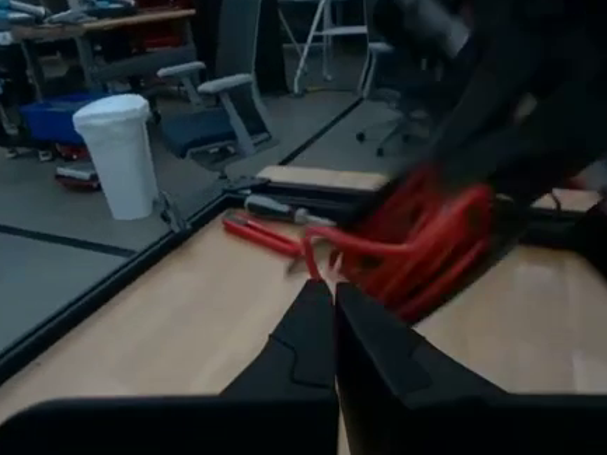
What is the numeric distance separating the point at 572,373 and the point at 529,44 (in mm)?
309

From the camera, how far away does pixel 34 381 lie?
41.7 centimetres

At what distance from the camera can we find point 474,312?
0.454m

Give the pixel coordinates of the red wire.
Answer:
(377, 248)

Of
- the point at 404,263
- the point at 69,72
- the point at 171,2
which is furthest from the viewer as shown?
the point at 171,2

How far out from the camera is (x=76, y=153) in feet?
11.080

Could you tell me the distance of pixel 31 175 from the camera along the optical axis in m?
3.402

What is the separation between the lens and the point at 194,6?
389.7 centimetres

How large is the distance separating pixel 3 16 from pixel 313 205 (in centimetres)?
387.4

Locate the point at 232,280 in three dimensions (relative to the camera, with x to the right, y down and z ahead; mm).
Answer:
(-85, 63, 541)

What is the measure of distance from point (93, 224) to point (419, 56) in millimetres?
2650

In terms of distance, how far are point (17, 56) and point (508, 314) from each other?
4.072 meters

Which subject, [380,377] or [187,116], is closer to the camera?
[380,377]

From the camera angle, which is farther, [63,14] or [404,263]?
[63,14]

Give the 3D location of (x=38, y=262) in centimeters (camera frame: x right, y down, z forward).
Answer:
(-132.3, 17.4, 223.4)

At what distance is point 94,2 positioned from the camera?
3.776 metres

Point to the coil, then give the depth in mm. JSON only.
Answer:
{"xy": [442, 235], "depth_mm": 138}

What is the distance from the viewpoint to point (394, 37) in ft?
0.768

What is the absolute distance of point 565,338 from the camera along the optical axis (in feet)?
1.355
